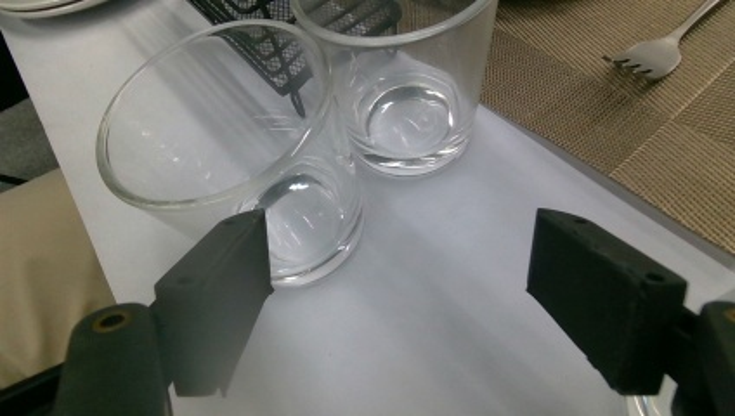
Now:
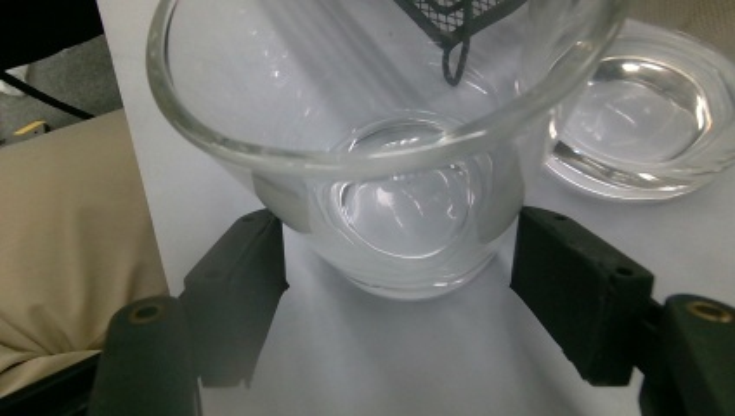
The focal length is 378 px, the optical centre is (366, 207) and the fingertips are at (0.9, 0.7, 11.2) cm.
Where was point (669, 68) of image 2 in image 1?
[430, 88]
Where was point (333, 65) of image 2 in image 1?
[221, 113]
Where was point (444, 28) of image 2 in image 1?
[278, 83]
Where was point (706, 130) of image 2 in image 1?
[452, 122]
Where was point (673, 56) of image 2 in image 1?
[427, 80]
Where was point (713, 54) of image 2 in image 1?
[446, 74]
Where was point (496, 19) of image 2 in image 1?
[309, 76]
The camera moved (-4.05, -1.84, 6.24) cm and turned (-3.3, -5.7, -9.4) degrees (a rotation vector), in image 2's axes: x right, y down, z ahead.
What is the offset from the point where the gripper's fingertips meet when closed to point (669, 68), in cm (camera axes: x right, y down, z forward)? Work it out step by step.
Match in image 1: (430, 88)
Lens distortion: small
With the camera's turn undone = (430, 88) rotated by (3.3, 5.7, 9.4) degrees = (492, 76)
Disparity in x = 492 − 669 = -177 px
Pixels from centre = 492 − 366 = 126 px
Depth = (focal length × move right − pixels from centre × move ahead) ÷ disparity = (378 × (-4.05) − 126 × 6.24) ÷ (-177) = (-1530.9 − 786.24) ÷ (-177) = -2317.14 ÷ (-177) = 13.1 cm
Right of the camera = (x − centre x) × depth ÷ focal length = (669 − 366) × 13.1 ÷ 378 = 10.5 cm
Down from the camera = (y − centre y) × depth ÷ focal length = (68 − 207) × 13.1 ÷ 378 = -4.8 cm
Offset = (right, down, depth) − fingertips = (10.5, -4.8, 13.1) − (0.9, 0.7, 11.2) = (9.6, -5.5, 1.9) cm
Between the fingers? no
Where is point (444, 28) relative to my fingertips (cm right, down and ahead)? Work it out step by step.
Match in image 1: (278, 83)
Lens distortion: small
With the camera's turn undone = (278, 83) rotated by (3.3, 5.7, 9.4) degrees = (338, 51)
Disparity in x = 338 − 444 = -106 px
Pixels from centre = 338 − 366 = -28 px
Depth = (focal length × move right − pixels from centre × move ahead) ÷ disparity = (378 × (-4.05) − (-28) × 6.24) ÷ (-106) = (-1530.9 − (-174.72)) ÷ (-106) = -1356.18 ÷ (-106) = 12.8 cm
Right of the camera = (x − centre x) × depth ÷ focal length = (444 − 366) × 12.8 ÷ 378 = 2.6 cm
Down from the camera = (y − centre y) × depth ÷ focal length = (28 − 207) × 12.8 ÷ 378 = -6.1 cm
Offset = (right, down, depth) − fingertips = (2.6, -6.1, 12.8) − (0.9, 0.7, 11.2) = (1.7, -6.8, 1.6) cm
Between the fingers? no
